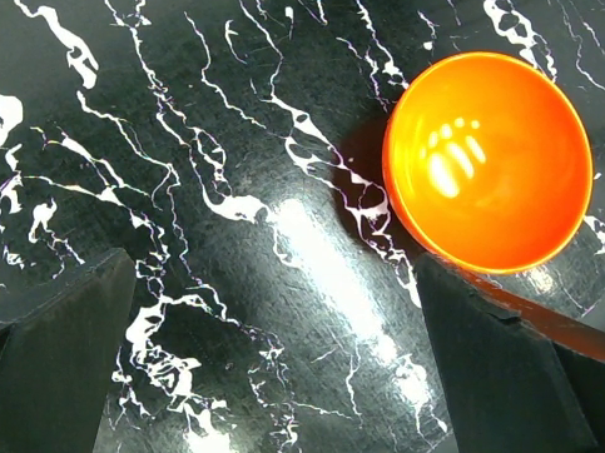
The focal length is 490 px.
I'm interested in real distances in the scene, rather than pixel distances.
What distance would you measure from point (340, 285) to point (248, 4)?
0.17 m

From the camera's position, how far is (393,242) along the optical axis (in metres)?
0.29

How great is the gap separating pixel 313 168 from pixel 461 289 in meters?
0.18

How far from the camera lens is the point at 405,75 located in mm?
299

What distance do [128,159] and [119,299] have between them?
0.492ft

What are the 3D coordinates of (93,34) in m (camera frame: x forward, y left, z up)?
(0.259, 0.116, 0.106)

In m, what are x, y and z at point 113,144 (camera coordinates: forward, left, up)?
(0.257, 0.102, 0.044)

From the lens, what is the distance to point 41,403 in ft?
0.28

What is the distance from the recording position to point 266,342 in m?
0.27

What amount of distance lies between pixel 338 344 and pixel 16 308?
0.21m

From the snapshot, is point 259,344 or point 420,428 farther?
point 259,344

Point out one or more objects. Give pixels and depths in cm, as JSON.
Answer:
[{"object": "black marble table", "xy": [132, 85], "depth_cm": 26.2}, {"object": "orange bowl", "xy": [489, 162], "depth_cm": 28.0}]

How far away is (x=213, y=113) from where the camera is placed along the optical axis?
27.1 centimetres

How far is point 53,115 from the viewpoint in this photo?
0.25 metres

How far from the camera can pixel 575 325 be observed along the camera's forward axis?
8.8cm

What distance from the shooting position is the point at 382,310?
0.28m

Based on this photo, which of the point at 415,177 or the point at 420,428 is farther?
the point at 415,177

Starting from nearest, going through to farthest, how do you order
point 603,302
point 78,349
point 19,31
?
point 78,349 < point 19,31 < point 603,302
